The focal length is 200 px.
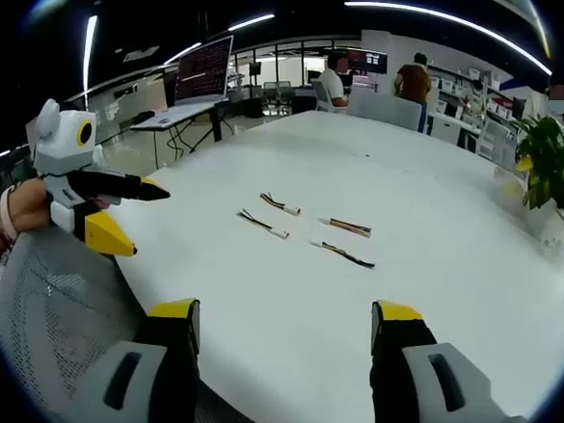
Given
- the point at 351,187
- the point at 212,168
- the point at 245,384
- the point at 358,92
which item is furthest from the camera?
the point at 358,92

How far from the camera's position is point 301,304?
0.673 feet

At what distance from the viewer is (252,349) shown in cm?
16.5

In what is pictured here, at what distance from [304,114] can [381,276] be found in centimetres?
103.1

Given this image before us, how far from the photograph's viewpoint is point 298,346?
0.167 metres

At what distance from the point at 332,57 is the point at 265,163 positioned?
2417mm

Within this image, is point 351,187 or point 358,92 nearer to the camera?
point 351,187

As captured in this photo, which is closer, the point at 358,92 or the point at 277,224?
the point at 277,224

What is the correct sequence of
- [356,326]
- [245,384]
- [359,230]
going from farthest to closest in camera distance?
[359,230]
[356,326]
[245,384]

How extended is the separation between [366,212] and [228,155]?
417 millimetres

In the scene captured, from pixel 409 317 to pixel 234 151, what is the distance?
602 mm

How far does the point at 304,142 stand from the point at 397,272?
1.670 feet

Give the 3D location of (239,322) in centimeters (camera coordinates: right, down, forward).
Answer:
(-4.5, 11.7, 19.0)

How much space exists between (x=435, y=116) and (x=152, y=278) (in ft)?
10.217

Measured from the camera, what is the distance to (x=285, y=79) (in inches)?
203.66

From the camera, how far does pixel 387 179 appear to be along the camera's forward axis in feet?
1.373

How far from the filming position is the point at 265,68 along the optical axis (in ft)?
17.231

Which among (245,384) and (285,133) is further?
(285,133)

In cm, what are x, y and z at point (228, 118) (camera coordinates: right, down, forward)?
(-139.6, -247.2, 485.9)

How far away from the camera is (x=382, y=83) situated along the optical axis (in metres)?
3.372

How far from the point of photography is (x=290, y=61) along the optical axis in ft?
15.873

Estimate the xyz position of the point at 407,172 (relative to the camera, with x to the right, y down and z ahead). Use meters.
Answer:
(0.323, -0.101, 0.450)

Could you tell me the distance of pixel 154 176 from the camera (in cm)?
50.3
